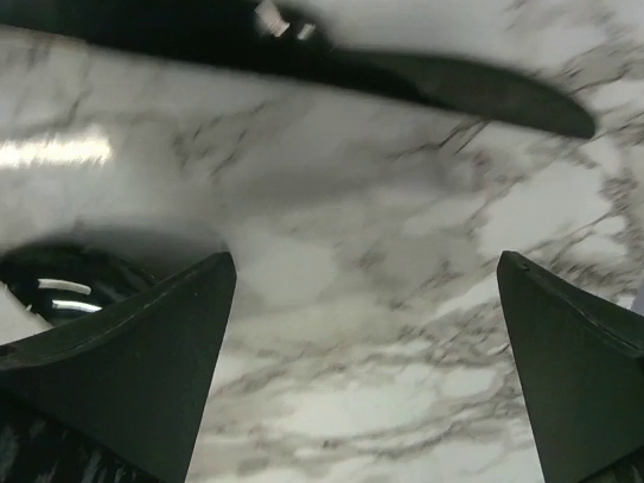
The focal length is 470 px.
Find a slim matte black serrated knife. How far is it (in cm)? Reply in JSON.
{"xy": [191, 23], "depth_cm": 11.0}
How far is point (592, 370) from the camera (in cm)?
8.3
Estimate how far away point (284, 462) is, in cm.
22.5
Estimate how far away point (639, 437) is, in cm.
6.8
